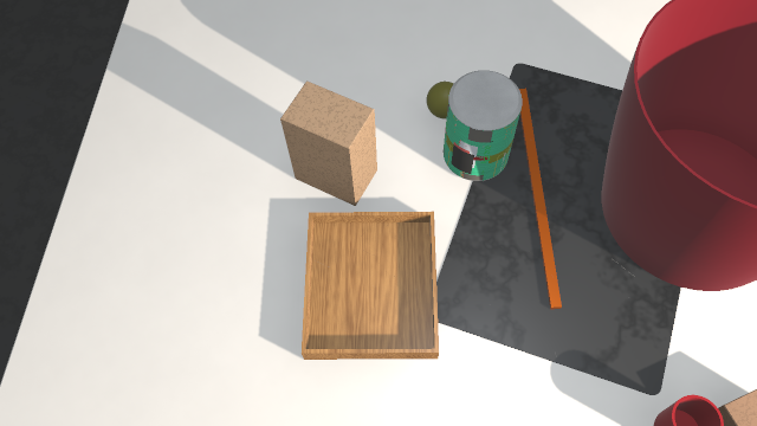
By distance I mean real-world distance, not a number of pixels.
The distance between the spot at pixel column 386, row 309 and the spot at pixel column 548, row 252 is 18.2 cm.
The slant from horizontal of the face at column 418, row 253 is 0°.
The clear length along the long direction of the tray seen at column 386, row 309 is 14.6 cm.
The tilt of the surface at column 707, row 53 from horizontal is 83°.
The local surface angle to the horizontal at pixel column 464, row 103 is 0°.
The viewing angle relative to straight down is 27°.
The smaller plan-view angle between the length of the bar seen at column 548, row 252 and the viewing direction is 0°.
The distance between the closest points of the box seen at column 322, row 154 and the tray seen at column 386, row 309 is 1.8 cm.
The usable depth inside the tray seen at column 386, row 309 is 1.8 cm.
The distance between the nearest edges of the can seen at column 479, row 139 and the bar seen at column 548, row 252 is 2.1 cm.
